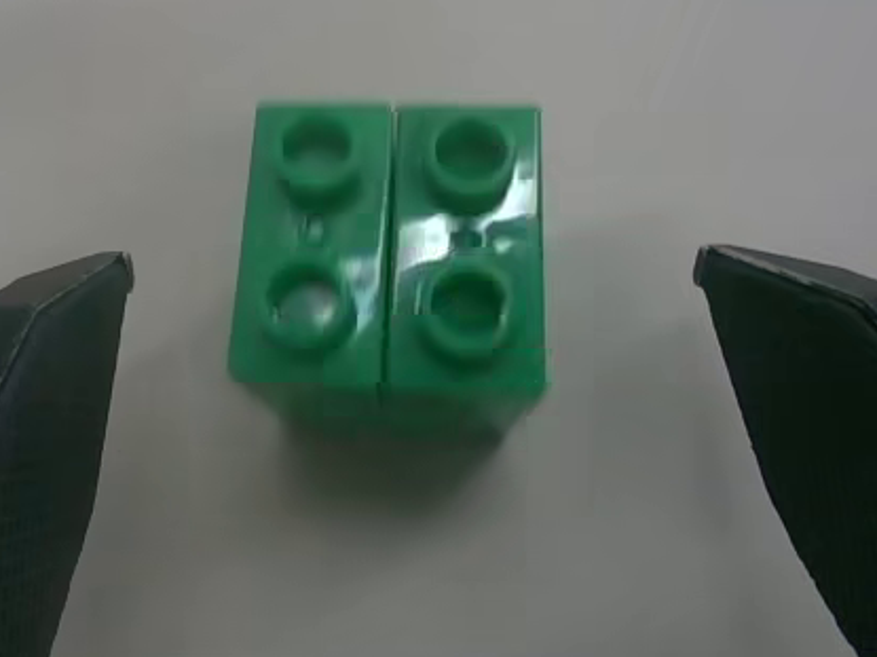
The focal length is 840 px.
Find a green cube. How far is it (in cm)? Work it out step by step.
Position in the image: (307, 345)
Edge pixels: (241, 261), (385, 267)
Apparent size = sqrt((385 - 241)^2 + (267 - 261)^2) = 144 px
Actual size ≈ 1.7 cm
Distance = focal length * actual size / apparent size = 840 * 1.7 / 144 = 9.9 cm
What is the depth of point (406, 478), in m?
0.112
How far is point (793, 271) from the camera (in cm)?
8.4
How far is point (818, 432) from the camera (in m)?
0.075
